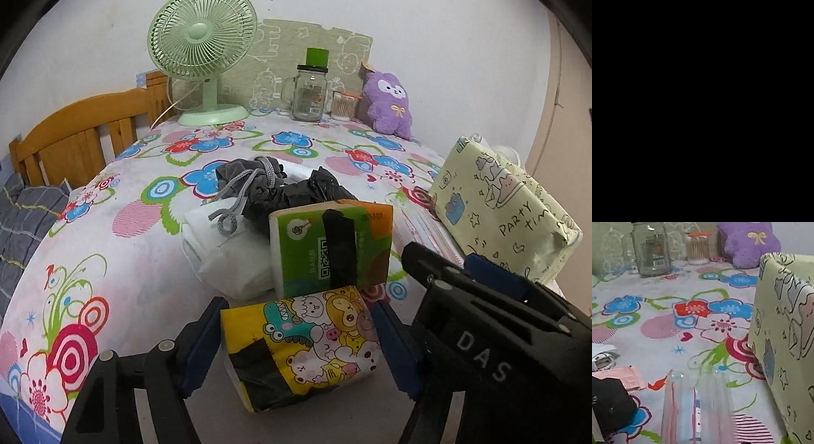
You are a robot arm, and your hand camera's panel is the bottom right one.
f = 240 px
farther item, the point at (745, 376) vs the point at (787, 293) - The point at (745, 376).
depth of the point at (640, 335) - 29 cm.
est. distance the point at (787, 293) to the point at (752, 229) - 45 cm.
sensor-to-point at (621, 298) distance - 41 cm.
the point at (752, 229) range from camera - 53 cm.
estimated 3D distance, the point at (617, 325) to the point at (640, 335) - 5 cm.
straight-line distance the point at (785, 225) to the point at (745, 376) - 61 cm.
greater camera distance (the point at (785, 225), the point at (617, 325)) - The point at (785, 225).
